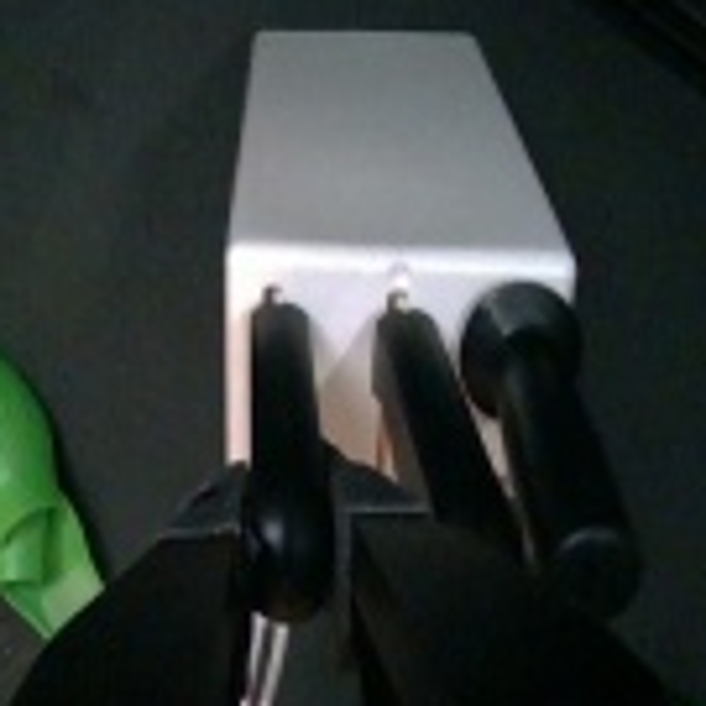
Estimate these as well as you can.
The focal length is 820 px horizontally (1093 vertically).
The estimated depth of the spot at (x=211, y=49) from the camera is 310 millimeters.
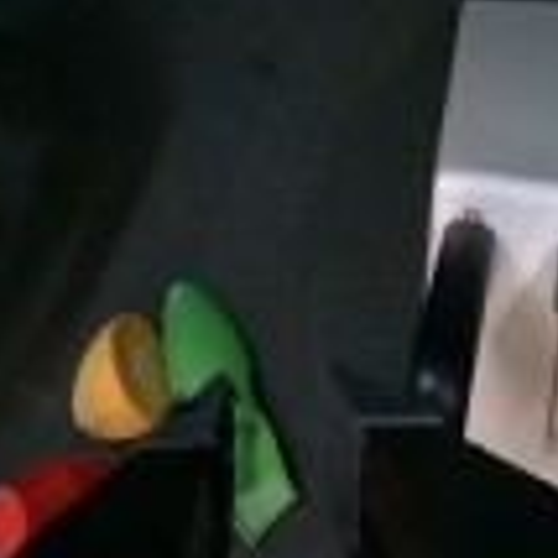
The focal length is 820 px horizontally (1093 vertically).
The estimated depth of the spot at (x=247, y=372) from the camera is 348 millimeters.
